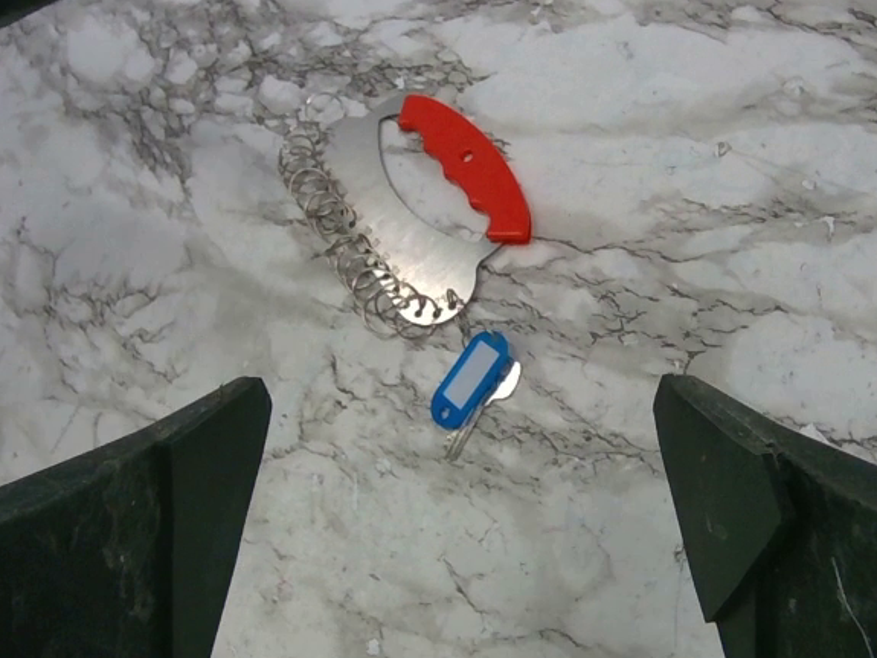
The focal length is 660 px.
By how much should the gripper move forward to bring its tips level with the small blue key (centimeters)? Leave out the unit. 8.4
